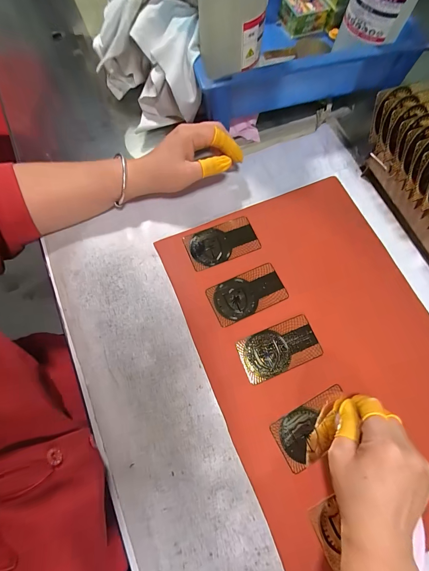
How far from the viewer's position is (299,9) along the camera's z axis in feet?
1.271

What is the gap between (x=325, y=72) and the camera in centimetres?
33.6

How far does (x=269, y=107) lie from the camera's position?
366mm

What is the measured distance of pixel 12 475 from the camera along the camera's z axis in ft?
0.550

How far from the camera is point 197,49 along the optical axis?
0.317 m

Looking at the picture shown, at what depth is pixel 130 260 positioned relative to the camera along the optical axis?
0.322 meters

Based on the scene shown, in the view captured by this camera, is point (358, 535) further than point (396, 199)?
No

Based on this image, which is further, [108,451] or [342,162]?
[342,162]

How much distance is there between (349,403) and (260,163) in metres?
0.319

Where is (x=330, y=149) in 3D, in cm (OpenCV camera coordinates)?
(16.7, -19.5, 38.7)

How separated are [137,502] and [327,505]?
17.7 cm

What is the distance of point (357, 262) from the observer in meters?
0.326

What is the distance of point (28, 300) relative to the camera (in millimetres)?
1155

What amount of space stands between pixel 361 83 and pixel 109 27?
339 mm

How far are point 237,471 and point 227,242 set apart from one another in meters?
0.244

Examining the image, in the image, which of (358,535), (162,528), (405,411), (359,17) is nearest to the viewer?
(358,535)

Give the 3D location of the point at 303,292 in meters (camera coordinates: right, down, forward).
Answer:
(0.103, 0.008, 0.307)

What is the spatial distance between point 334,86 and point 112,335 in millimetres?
428

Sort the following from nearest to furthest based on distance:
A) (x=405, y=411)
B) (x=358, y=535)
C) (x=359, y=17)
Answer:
(x=358, y=535) < (x=405, y=411) < (x=359, y=17)

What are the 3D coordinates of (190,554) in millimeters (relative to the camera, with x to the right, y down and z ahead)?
(-21, 243, 235)

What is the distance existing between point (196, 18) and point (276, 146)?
0.169 metres

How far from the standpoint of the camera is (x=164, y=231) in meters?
0.336

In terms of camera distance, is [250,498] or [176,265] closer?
[250,498]
